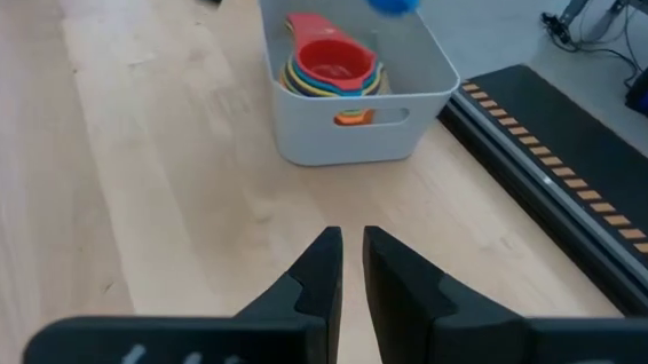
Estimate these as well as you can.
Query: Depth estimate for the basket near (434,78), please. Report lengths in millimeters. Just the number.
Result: 299
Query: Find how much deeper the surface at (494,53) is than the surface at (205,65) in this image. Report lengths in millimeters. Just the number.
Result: 1605
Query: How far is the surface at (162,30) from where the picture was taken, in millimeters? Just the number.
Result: 395
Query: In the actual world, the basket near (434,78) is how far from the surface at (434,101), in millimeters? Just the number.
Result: 40
